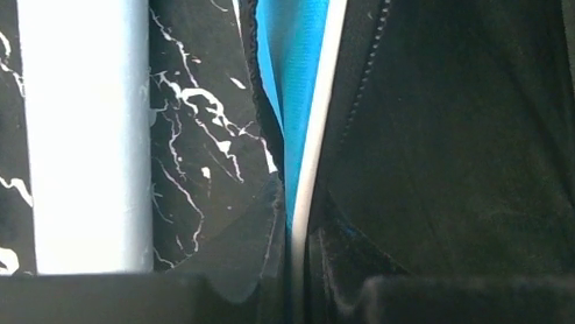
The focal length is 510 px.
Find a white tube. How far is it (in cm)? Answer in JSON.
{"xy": [83, 51], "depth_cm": 25.6}
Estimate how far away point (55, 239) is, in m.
0.28
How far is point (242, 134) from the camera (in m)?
0.30
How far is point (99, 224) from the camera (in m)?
0.28
